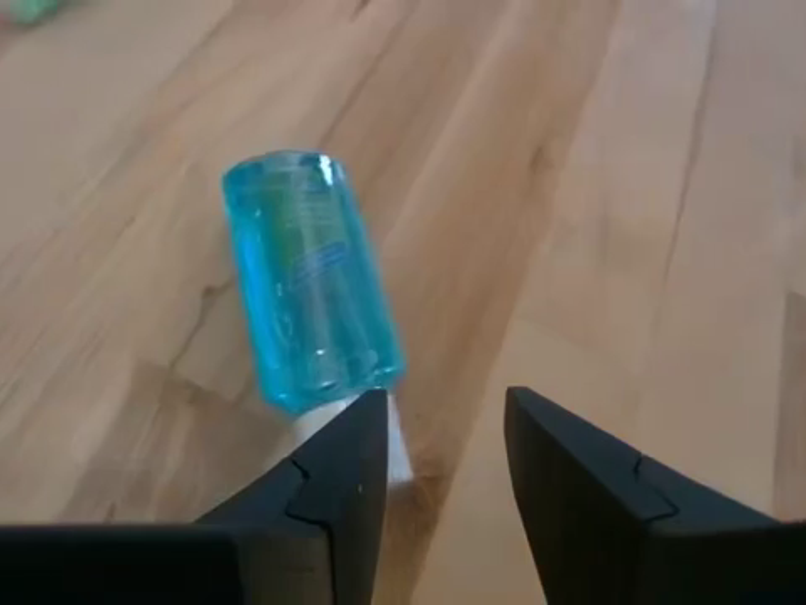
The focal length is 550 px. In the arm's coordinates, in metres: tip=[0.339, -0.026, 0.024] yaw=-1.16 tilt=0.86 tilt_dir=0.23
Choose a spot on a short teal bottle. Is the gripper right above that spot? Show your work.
Short teal bottle: pixel (308, 276)
Going straight down, the gripper lands at: (416, 444)
Gap right in the image ≈ -0.031 m
Gap up in the image ≈ 0.033 m
Image right, in the arm's axes = (cos(yaw), sin(yaw)) = (cos(-1.16), sin(-1.16)) = (0.399, -0.917)
Image up, in the arm's axes = (-sin(yaw), cos(yaw)) = (0.917, 0.399)
Move = gap right × image right + gap up × image up = -0.031 × (0.399, -0.917) + 0.033 × (0.917, 0.399) = (0.018, 0.042) m
Goal = tip + move = (0.339, -0.026) + (0.018, 0.042) = (0.357, 0.016) m
Length of the move = √(0.018² + 0.042²) = 0.046 m
Lined up (within 0.02 m)? 0.046 ≥ 0.02, so no
